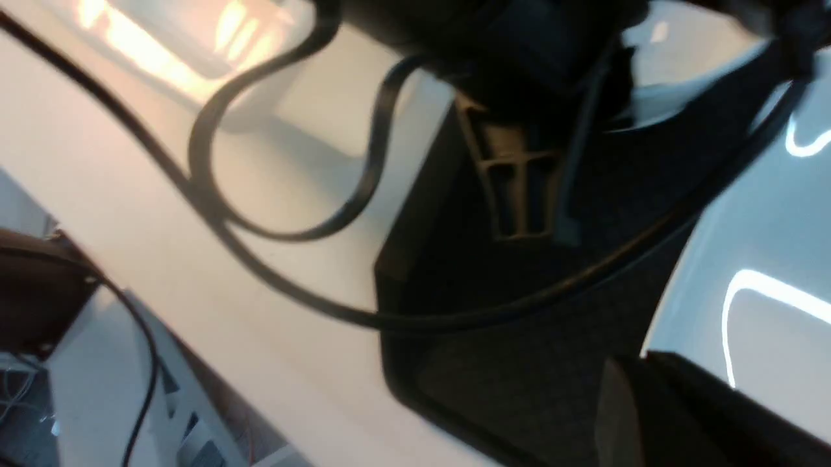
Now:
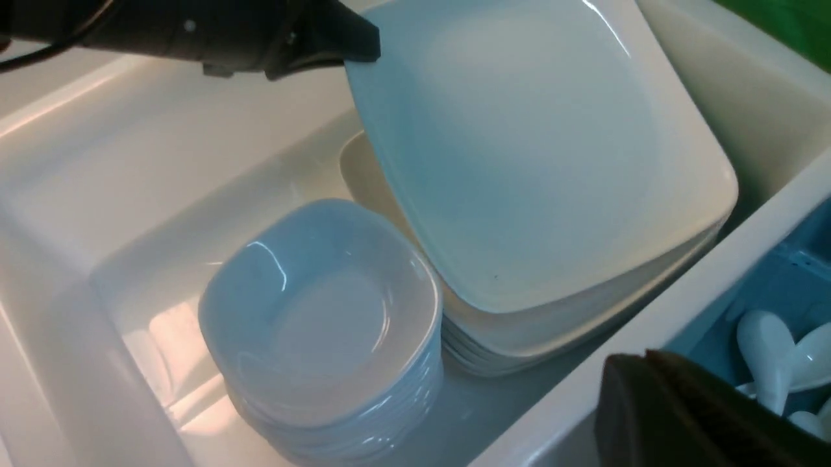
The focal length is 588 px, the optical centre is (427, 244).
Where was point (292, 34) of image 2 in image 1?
moved
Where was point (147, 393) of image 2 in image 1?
[200, 52]
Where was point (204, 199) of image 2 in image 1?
out of view
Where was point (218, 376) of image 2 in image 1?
[251, 21]
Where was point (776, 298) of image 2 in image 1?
out of view
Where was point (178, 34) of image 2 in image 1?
moved
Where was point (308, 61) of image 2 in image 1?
moved
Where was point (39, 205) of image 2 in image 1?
out of view
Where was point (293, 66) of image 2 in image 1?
moved
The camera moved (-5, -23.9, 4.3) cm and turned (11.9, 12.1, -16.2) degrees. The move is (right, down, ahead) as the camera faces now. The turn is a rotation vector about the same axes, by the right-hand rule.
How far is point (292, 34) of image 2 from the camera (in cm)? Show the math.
Match in image 1: it moved, so can't triangulate
Depth by eye ≈ 34.2 cm
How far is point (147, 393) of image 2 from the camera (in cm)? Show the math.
Match in image 1: (200, 52)
Lens distortion: small
With the camera's turn undone = (200, 52) rotated by (-11.9, -12.1, 16.2) degrees = (114, 92)
Shift in y = 92 - 393 = -301 px
Pixels from centre = 92 - 244 = -152 px
Depth = (focal length * move down - pixels from centre * move ahead) / shift = (588 * (-23.9) - (-152) * 4.3) / (-301) = (-14053.2 - (-653.6)) / (-301) = -13399.6 / (-301) = 44.5 cm
